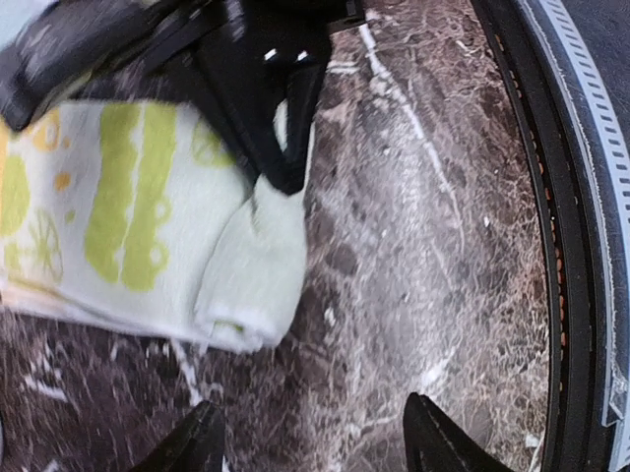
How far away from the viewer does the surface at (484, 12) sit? 209 mm
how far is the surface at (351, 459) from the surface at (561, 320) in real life 153 mm
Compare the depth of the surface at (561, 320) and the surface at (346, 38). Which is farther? the surface at (346, 38)
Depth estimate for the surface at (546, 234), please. 177 mm
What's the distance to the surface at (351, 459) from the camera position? 153 mm
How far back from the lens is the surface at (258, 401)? 158 mm
